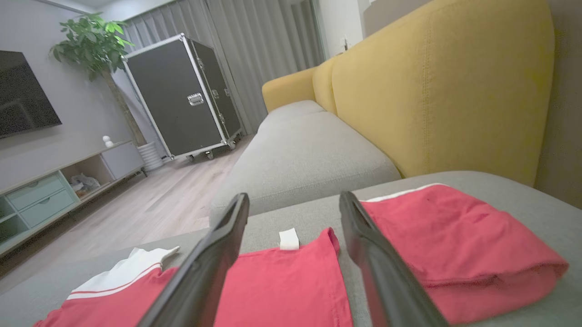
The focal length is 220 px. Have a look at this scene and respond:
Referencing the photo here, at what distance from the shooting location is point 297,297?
0.758ft

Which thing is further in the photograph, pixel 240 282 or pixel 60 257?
pixel 60 257

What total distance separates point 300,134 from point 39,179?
6.984 ft

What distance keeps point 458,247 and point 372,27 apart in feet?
5.273

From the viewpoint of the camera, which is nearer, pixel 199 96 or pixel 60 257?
pixel 60 257

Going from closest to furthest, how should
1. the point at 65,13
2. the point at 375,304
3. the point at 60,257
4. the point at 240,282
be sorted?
the point at 375,304 → the point at 240,282 → the point at 60,257 → the point at 65,13

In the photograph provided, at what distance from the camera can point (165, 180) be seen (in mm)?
2416

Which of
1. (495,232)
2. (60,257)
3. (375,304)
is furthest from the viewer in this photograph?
(60,257)

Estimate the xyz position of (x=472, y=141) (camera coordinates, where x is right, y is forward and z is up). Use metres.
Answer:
(0.403, 0.487, 0.090)

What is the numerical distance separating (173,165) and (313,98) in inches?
80.65

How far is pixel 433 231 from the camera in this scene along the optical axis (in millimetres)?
234

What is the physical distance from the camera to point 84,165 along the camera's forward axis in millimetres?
2299

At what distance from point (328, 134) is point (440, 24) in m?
0.510

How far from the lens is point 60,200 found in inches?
70.19

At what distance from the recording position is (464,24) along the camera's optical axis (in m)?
0.410

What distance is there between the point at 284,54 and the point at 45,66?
2.803 meters

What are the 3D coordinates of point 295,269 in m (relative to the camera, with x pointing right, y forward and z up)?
(0.005, 0.269, -0.106)

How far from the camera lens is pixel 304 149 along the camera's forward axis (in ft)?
2.613

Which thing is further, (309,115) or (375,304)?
(309,115)

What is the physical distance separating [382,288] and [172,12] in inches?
165.50

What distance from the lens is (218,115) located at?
2.591 meters

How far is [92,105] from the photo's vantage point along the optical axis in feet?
8.758

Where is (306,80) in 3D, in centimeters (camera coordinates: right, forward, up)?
(17.9, 258.5, 117.1)
